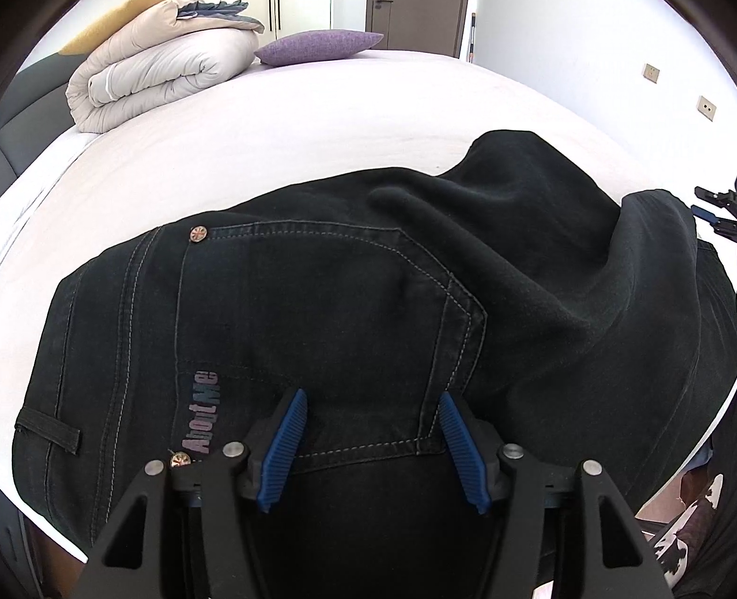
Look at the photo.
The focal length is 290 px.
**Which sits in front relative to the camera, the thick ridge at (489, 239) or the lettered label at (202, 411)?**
The lettered label is in front.

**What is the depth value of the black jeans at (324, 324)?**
It's 111 millimeters away.

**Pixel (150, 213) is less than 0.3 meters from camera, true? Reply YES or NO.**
YES

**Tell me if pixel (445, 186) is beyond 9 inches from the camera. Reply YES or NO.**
NO

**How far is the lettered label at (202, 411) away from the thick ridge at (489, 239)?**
I get 152 millimeters.

